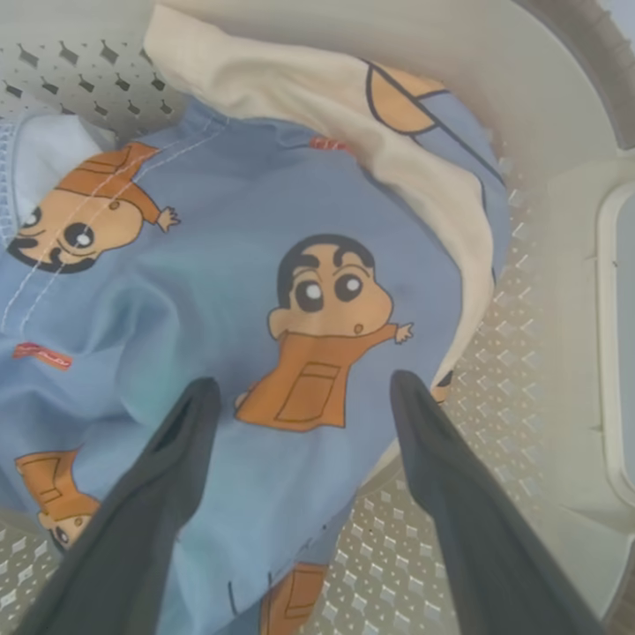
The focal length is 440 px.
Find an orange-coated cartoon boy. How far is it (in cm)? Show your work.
Position in the image: (331, 316)
Edge pixels: (304, 431), (363, 245)
Size in pixels = √((363 - 304)² + (431 - 245)²) = 195 px
Actual size ≈ 4.8 cm
Distance = focal length · actual size / size in pixels = 440 · 4.8 / 195 = 10.8 cm
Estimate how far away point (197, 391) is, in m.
0.098
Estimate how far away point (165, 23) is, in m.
0.119
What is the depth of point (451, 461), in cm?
7.7
